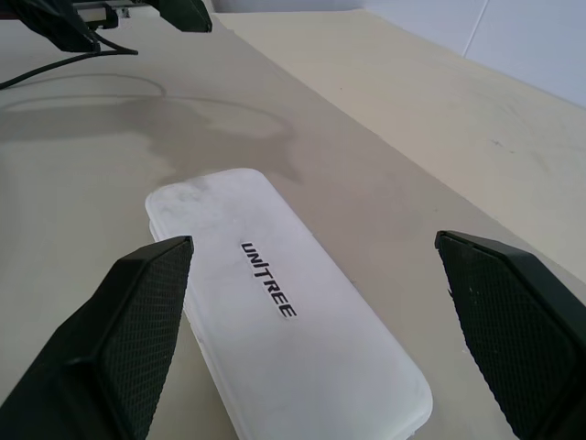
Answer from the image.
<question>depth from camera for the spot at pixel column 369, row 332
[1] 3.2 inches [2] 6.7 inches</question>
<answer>2</answer>
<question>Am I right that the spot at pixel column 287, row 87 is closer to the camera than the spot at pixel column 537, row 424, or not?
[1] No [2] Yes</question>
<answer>1</answer>
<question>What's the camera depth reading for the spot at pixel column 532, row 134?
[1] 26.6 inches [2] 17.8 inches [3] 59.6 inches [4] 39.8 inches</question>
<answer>2</answer>
